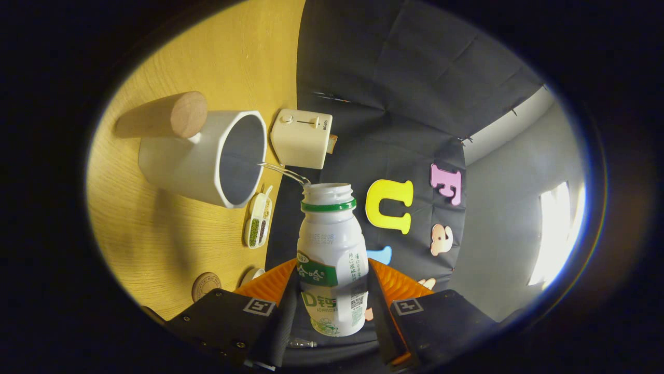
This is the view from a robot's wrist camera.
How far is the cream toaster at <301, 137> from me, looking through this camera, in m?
0.393 meters, roughly.

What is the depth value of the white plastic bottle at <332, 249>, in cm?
That's 10.0 centimeters.

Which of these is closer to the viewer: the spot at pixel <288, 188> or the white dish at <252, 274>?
That's the white dish at <252, 274>.

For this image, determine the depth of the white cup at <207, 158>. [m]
Close to 0.067 meters.

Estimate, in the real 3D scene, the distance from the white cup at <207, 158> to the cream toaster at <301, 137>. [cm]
I get 35.4 centimeters.

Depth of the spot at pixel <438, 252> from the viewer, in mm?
814 millimeters or so.

